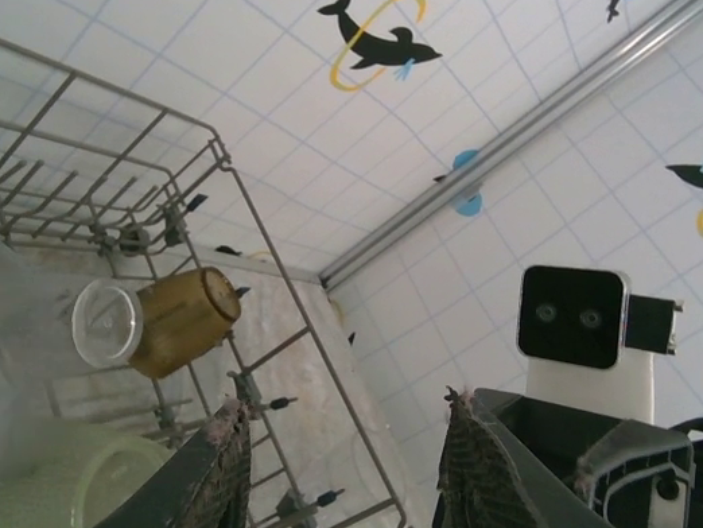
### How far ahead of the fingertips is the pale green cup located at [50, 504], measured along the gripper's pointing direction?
89 millimeters

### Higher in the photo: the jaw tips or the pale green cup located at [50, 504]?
The jaw tips

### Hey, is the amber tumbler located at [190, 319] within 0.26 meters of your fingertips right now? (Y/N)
N

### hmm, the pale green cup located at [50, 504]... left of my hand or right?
Left

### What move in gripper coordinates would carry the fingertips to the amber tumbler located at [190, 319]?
118 millimeters to the left, then 161 millimeters down, then 257 millimeters forward

